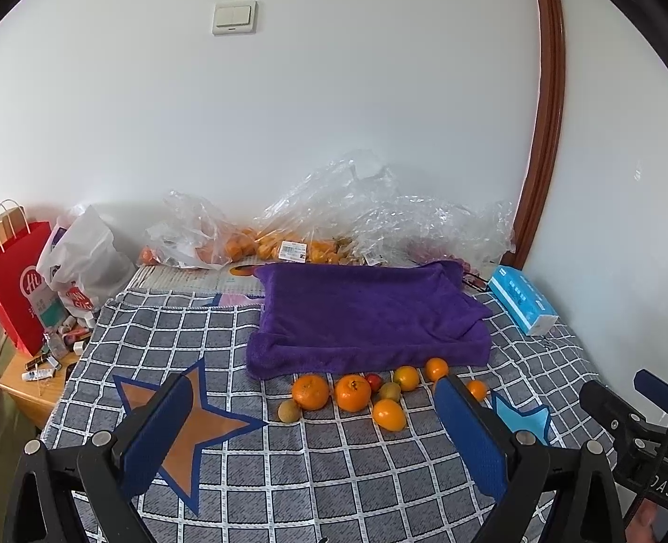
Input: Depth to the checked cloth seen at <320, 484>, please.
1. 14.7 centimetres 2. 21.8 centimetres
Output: 2
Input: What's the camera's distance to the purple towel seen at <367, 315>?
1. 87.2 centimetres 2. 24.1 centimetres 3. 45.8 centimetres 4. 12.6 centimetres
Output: 3
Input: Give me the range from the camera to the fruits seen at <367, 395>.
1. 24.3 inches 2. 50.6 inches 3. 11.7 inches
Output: 3
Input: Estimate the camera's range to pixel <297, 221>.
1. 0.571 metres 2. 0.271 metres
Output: 1
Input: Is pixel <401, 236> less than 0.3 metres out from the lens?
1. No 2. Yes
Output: 1
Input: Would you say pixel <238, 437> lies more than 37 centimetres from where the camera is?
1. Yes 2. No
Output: 2
